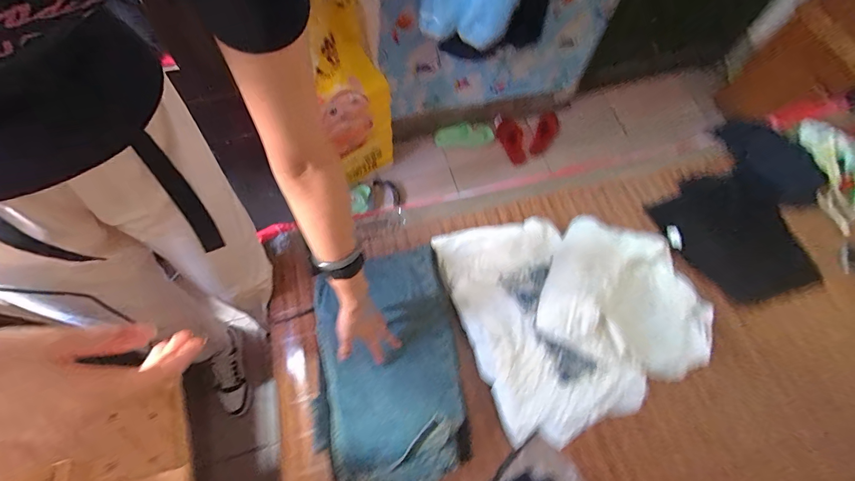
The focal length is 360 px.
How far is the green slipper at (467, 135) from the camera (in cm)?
149.1
